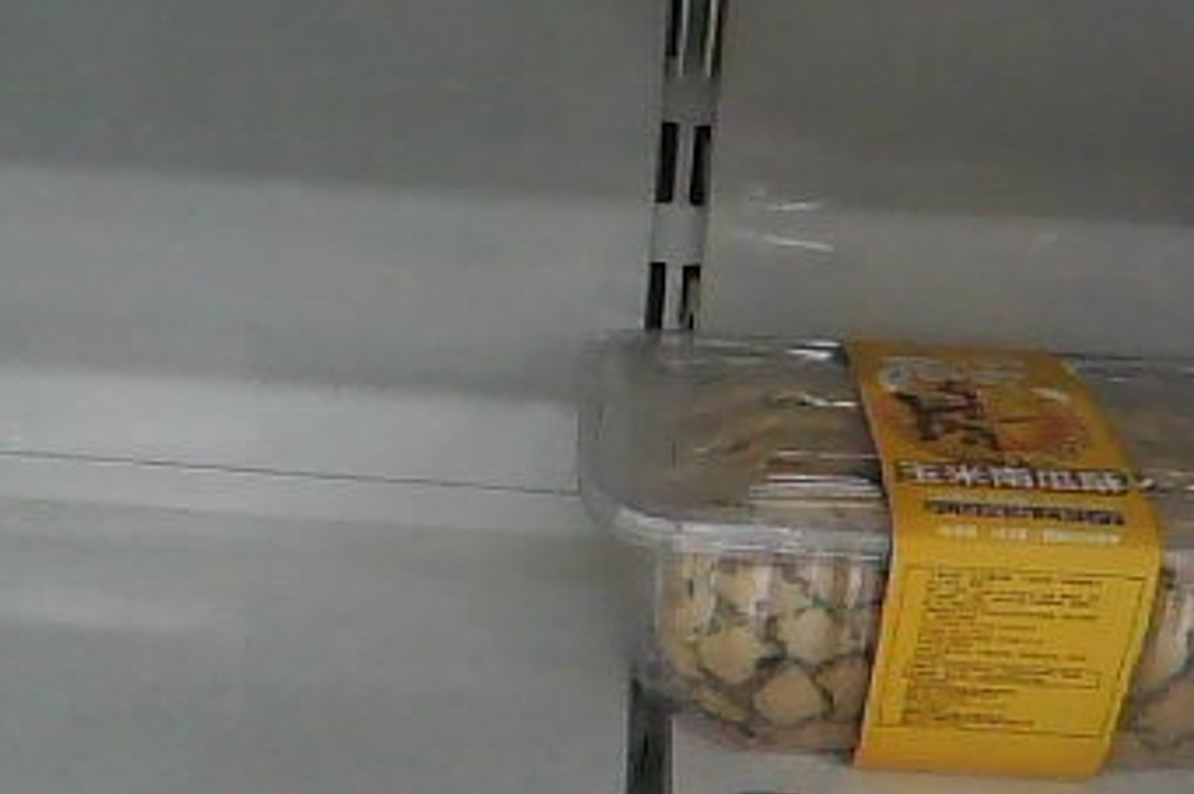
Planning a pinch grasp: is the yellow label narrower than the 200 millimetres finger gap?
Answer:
Yes.
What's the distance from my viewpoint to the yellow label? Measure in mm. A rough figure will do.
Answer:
464 millimetres.
